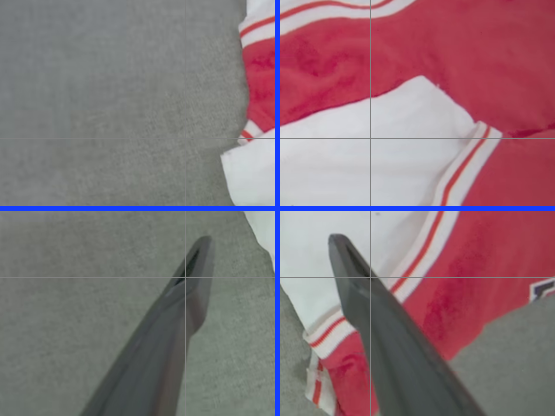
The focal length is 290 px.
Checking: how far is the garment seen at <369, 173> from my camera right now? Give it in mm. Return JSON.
{"value_mm": 170}
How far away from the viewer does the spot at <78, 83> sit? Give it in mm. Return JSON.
{"value_mm": 179}
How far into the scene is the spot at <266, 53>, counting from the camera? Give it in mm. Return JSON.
{"value_mm": 173}
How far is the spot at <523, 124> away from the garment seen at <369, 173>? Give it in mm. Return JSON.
{"value_mm": 117}
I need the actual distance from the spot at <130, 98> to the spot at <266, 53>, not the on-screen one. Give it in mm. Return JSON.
{"value_mm": 91}
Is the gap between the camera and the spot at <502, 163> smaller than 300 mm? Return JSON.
{"value": true}
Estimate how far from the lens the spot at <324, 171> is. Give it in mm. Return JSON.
{"value_mm": 167}
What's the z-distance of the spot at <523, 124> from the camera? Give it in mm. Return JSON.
{"value_mm": 185}
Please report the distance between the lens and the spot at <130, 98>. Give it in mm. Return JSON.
{"value_mm": 178}
